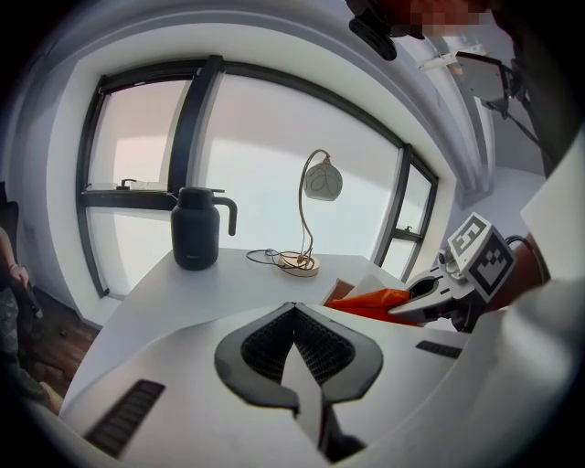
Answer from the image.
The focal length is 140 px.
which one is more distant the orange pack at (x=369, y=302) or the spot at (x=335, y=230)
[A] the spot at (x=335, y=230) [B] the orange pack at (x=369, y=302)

A

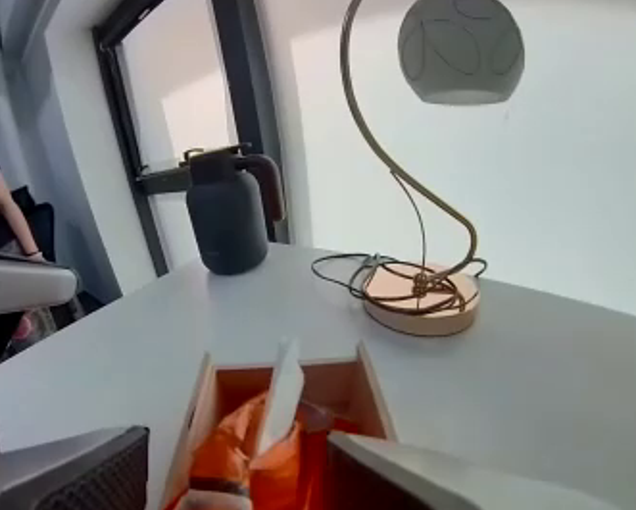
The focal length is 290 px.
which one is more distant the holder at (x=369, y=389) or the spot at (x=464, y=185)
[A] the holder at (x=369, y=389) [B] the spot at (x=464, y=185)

B

